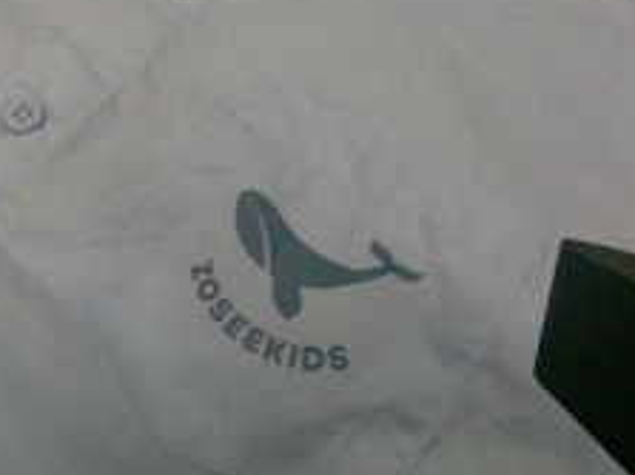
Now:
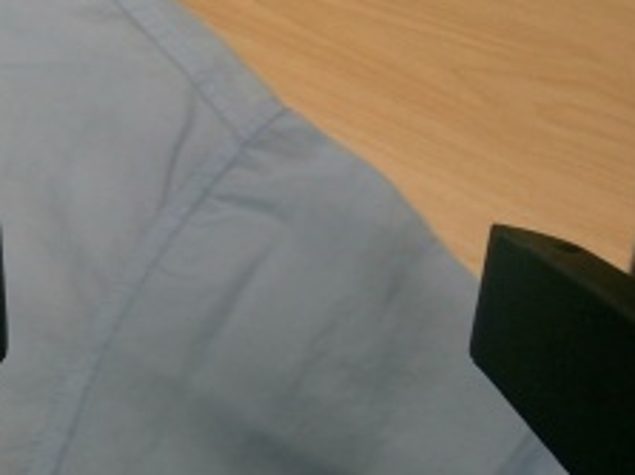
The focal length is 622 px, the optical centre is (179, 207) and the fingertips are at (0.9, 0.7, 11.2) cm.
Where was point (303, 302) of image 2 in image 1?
out of view
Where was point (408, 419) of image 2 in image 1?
out of view
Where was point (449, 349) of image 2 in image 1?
out of view
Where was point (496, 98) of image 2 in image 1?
out of view
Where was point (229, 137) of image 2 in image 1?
out of view
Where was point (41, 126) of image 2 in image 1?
[571, 73]
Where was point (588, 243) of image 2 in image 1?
out of view
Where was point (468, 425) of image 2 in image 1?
out of view
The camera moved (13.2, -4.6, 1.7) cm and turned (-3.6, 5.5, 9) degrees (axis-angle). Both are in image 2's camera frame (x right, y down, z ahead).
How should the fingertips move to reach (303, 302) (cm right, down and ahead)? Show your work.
In image 1: out of view, so can't triangulate
Depth by eye ≈ 15.2 cm
Right of the camera = (x - centre x) × depth / focal length = (303 - 179) × 15.2 / 622 = 3.0 cm
Down from the camera = (y - centre y) × depth / focal length = (302 - 207) × 15.2 / 622 = 2.3 cm
From the fingertips = (right, down, depth) - fingertips = (3.0, 2.3, 15.2) - (0.9, 0.7, 11.2) = (2.1, 1.6, 4.0) cm
Between the fingers? no
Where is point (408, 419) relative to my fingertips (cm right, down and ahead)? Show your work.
In image 1: out of view, so can't triangulate
Depth by eye ≈ 14.0 cm
Right of the camera = (x - centre x) × depth / focal length = (408 - 179) × 14.0 / 622 = 5.2 cm
Down from the camera = (y - centre y) × depth / focal length = (419 - 207) × 14.0 / 622 = 4.8 cm
From the fingertips = (right, down, depth) - fingertips = (5.2, 4.8, 14.0) - (0.9, 0.7, 11.2) = (4.3, 4.1, 2.8) cm
Between the fingers? no
